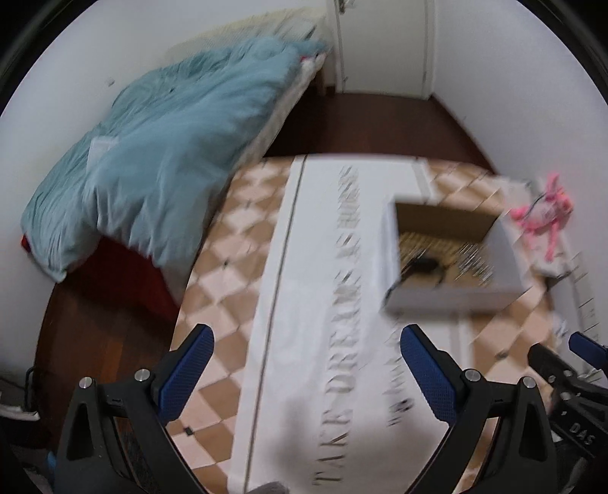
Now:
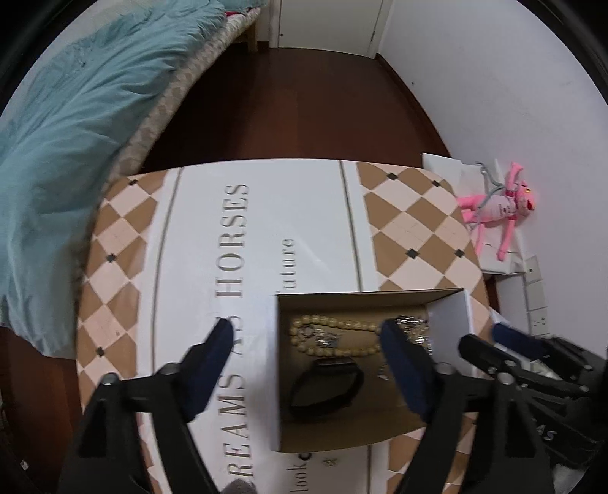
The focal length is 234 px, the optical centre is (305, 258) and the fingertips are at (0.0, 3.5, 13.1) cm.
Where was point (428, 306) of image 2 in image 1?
[484, 240]
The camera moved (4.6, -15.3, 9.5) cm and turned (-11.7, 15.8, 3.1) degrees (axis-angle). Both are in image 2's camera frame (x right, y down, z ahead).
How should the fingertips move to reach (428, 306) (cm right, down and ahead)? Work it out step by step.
In image 1: (484, 240)
Lens distortion: too large to triangulate
Depth by eye ≈ 23.1 cm
Right of the camera ≈ 13.7 cm
Down from the camera ≈ 5.4 cm
Offset = (right, down, depth) - fingertips = (13.7, 5.4, 23.1) - (0.0, 3.5, 13.1) = (13.7, 1.9, 10.0) cm
Is that point where the fingertips would close? no
